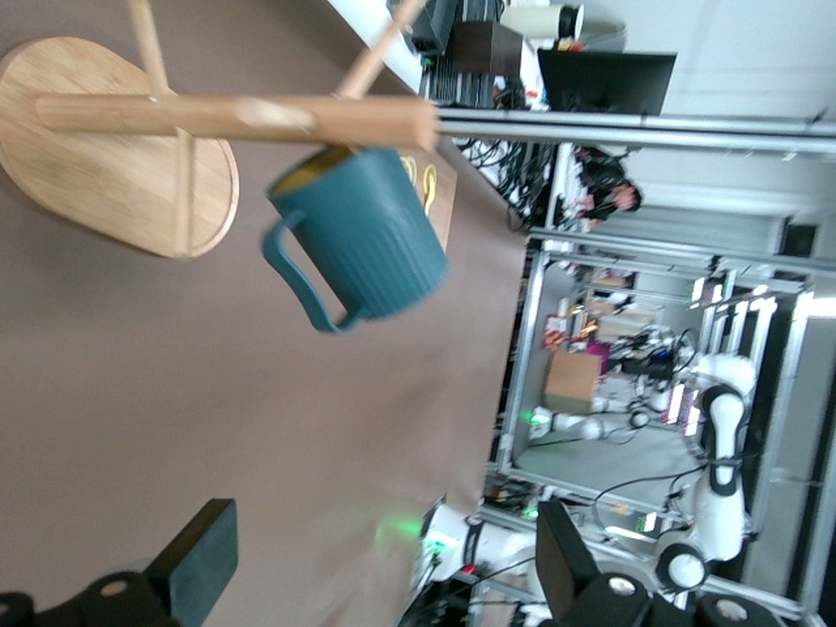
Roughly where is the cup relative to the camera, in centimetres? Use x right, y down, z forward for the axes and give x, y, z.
-3.9, -6.1, 27.3
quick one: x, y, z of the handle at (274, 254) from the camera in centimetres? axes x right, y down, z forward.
-8.0, -3.6, 27.7
